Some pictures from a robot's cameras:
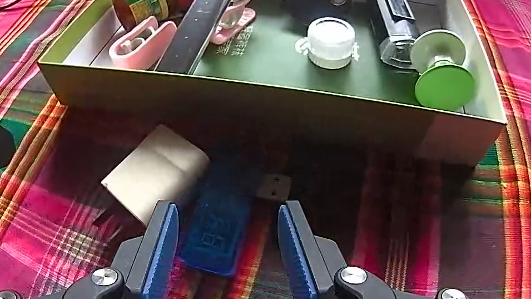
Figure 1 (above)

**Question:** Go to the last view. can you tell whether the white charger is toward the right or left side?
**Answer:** left

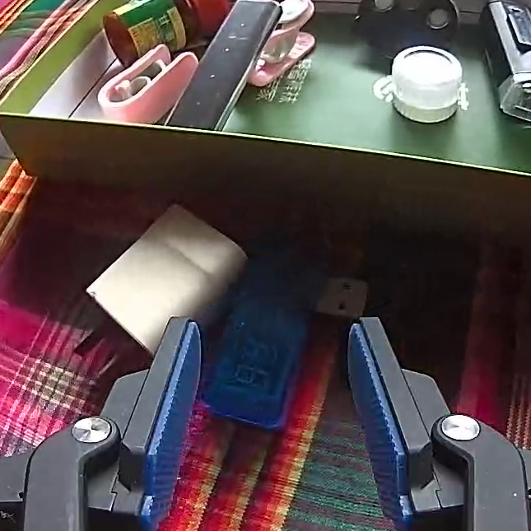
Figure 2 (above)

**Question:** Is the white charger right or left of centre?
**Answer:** left

